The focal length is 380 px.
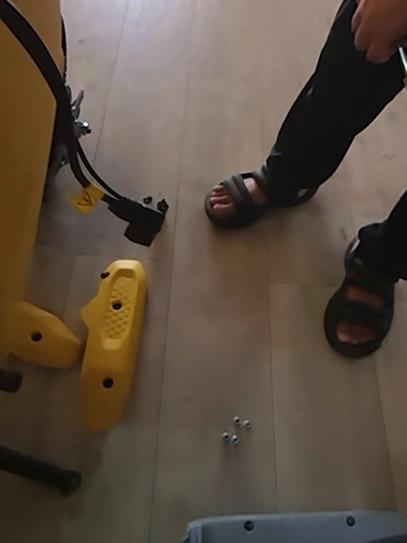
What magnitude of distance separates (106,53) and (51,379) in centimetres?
84.6

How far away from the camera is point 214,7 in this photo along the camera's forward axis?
119.3 centimetres

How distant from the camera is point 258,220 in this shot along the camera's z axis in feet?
2.705

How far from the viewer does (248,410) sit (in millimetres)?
661

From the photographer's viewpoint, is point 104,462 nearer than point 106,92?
Yes

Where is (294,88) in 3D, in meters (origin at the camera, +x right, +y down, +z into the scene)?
(0.237, -0.480, 0.994)

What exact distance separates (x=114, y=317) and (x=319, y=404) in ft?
1.289

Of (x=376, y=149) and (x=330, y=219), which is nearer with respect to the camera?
(x=330, y=219)

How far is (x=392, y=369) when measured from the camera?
70.2 centimetres

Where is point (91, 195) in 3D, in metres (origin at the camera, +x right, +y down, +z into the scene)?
(-0.093, -0.063, 0.316)

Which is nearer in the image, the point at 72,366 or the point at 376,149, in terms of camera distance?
the point at 72,366

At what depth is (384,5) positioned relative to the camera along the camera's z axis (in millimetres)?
428

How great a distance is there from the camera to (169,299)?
722 millimetres

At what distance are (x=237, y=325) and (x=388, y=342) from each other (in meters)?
0.288

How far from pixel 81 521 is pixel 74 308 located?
34.7 centimetres

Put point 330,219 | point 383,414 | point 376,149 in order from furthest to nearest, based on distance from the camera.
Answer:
point 376,149, point 330,219, point 383,414

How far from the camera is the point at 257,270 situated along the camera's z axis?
0.778 metres

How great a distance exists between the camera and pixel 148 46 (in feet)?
3.497

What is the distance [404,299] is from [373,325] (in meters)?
0.113

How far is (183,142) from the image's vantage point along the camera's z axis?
0.930 metres

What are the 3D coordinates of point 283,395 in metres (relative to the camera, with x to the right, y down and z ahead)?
(0.142, 0.218, 0.671)

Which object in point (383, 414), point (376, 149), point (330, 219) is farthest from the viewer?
point (376, 149)

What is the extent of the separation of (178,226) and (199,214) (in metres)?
0.062
